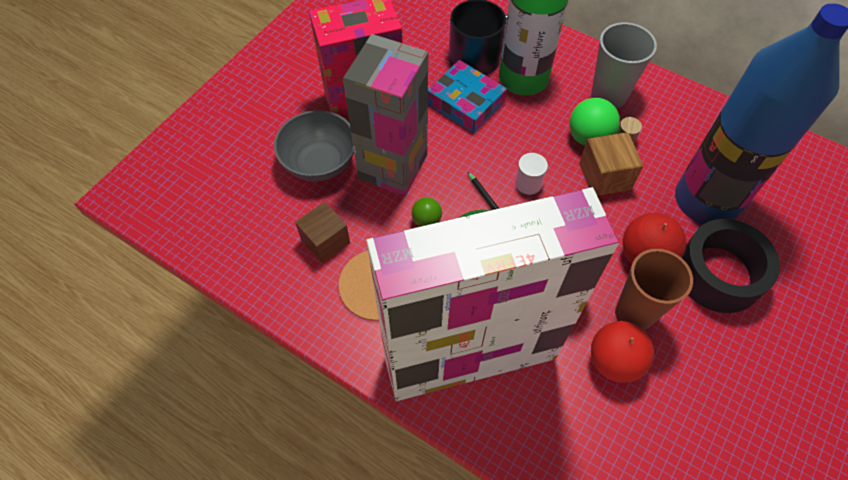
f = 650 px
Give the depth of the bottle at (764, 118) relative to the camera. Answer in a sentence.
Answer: From the lens, the bottle at (764, 118) is about 67.5 centimeters away.
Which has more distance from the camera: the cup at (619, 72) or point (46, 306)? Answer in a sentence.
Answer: Of point (46, 306) and the cup at (619, 72), the more distant from the viewpoint is point (46, 306).
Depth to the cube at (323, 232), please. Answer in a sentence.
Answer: As far as I can tell, the cube at (323, 232) is 79.1 centimeters from the camera.
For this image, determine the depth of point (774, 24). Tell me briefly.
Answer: Point (774, 24) lies at roughly 102.1 centimeters from the camera.
